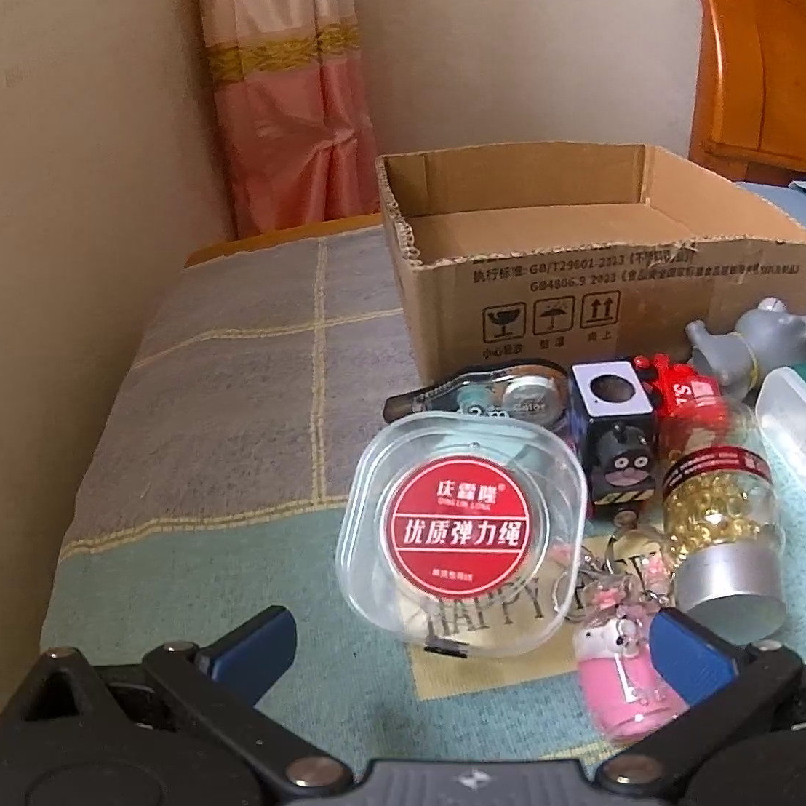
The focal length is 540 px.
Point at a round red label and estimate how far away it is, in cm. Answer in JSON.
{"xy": [457, 528], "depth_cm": 15.7}
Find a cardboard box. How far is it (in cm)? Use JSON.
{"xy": [562, 252], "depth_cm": 21.5}
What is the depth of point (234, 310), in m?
0.33
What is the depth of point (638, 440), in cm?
18.7
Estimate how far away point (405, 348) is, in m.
0.30
